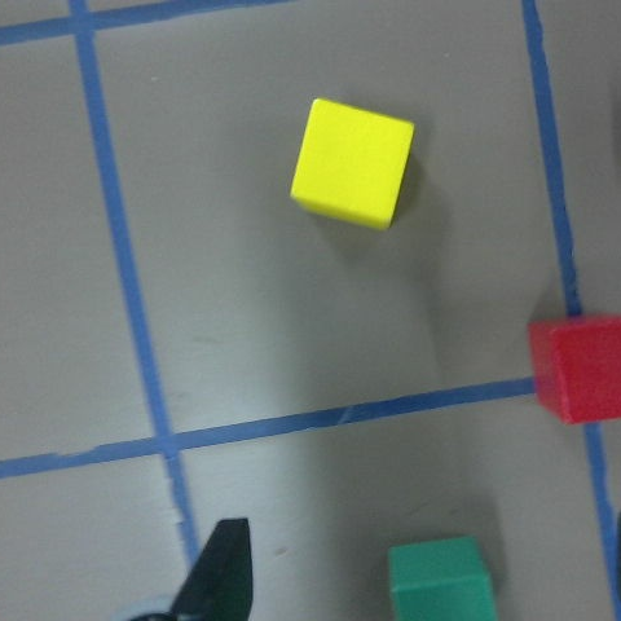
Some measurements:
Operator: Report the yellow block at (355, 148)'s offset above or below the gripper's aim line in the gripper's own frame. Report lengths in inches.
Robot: 4.9 in up
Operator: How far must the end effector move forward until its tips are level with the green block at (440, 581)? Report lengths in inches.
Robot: approx. 5.8 in
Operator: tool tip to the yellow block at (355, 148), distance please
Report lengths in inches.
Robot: approx. 7.6 in
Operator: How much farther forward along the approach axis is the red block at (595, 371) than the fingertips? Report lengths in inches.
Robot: approx. 5.5 in
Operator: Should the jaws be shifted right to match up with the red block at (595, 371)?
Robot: yes
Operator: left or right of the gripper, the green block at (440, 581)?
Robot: right
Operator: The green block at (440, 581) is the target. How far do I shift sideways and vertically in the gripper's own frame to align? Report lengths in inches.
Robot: 0.7 in right, 4.0 in down
